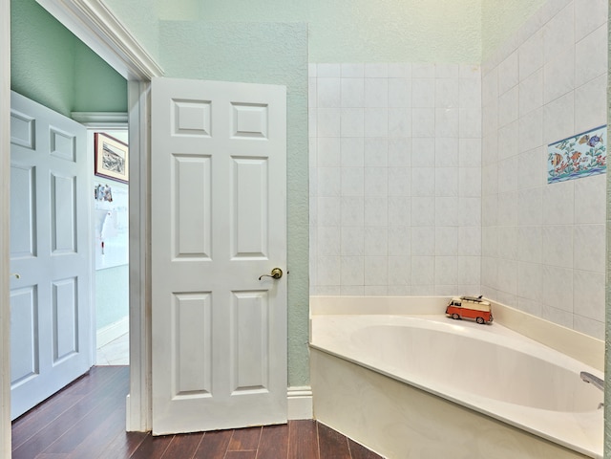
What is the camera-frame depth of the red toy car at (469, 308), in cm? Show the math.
Opposite edges: (445, 308), (493, 317)
Actual size parallel to the image plane ≈ 34.5 cm
Size in pixels = √((493 − 445)² + (317 − 308)²) = 49 px
Focal length ≈ 330 px
Distance from the camera = focal length × actual size / size in pixels = 330 × 34.5 / 49 = 232.3 cm
